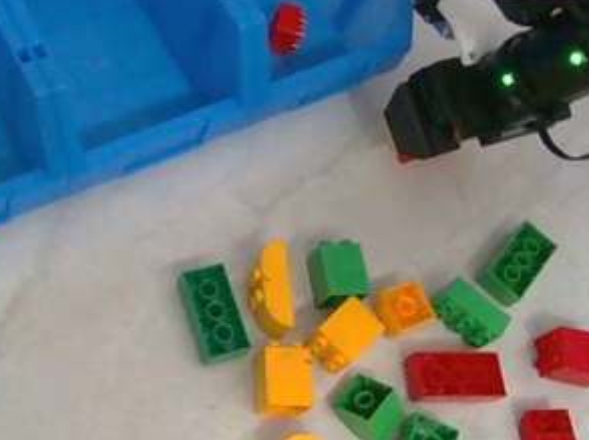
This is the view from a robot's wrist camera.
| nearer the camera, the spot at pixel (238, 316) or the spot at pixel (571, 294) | the spot at pixel (238, 316) |
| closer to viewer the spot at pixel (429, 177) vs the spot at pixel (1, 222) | the spot at pixel (1, 222) |
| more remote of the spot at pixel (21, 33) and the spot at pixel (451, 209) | the spot at pixel (451, 209) |
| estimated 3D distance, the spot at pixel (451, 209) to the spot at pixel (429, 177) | 3.2 centimeters |
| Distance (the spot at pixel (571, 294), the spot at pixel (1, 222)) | 44.7 centimeters |
